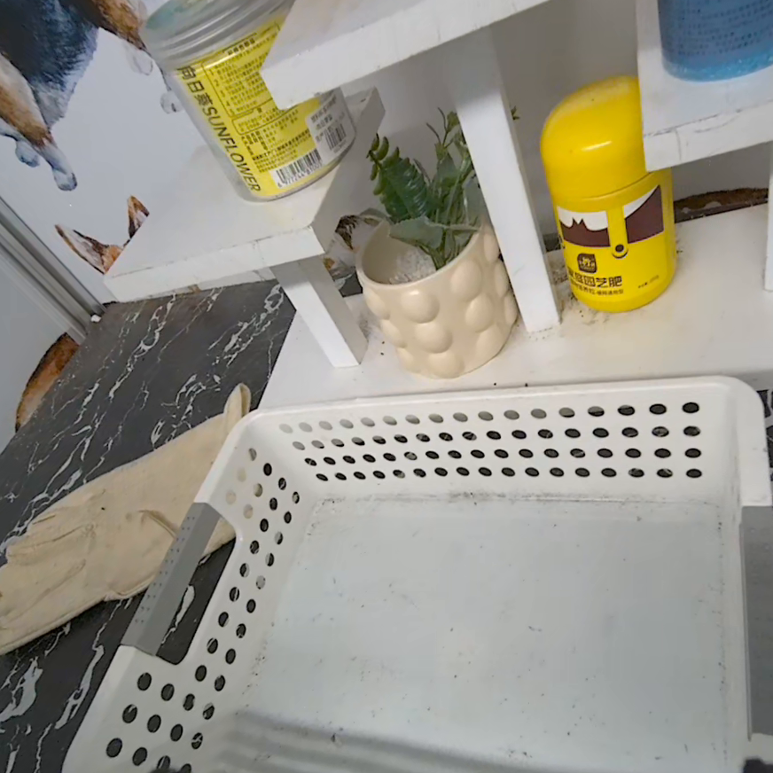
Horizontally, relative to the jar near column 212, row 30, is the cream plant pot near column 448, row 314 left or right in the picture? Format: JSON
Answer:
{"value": "right"}
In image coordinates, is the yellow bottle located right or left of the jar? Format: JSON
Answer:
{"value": "right"}
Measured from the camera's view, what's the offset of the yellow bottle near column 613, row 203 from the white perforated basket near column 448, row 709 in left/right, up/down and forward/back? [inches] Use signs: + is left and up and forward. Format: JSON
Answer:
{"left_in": -3.7, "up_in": 10.2, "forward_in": 1.4}
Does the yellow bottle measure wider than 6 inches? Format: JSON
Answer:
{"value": false}
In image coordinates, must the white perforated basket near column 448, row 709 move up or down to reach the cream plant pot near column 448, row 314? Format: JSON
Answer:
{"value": "up"}
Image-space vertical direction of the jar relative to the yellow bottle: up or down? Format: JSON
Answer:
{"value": "up"}
